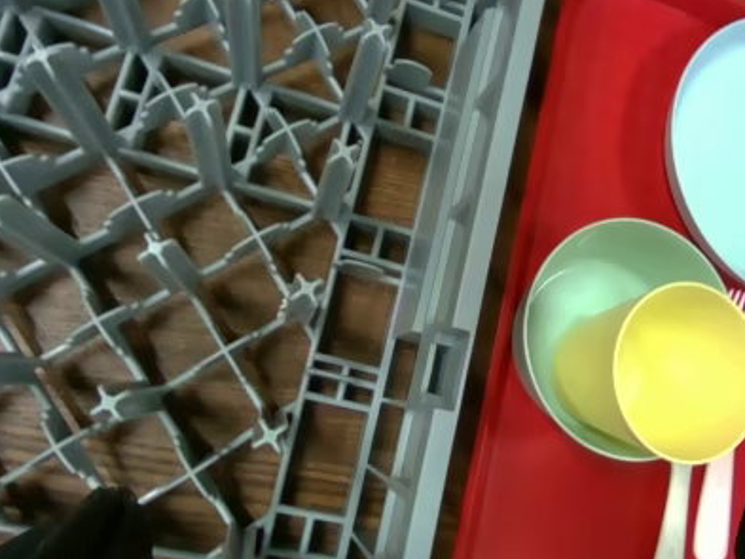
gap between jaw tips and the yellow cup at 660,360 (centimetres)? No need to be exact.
25 centimetres from the fingertips.
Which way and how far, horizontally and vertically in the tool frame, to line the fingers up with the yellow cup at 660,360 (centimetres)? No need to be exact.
Aligning the claw with the yellow cup at 660,360 in gripper coordinates takes 11 centimetres to the right and 10 centimetres down.
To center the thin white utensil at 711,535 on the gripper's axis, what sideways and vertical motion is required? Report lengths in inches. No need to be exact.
The sideways and vertical offset from the gripper's axis to the thin white utensil at 711,535 is 6 inches to the right and 8 inches down.
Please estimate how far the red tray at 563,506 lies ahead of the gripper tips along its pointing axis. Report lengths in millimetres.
179 millimetres more.
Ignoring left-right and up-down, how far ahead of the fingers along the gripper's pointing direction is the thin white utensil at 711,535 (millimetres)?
182 millimetres ahead.
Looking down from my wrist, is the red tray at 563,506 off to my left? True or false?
false
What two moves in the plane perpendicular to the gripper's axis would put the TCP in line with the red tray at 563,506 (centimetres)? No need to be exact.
The alignment correction needed for the red tray at 563,506 in the gripper's own frame is 6 centimetres to the right and 17 centimetres down.
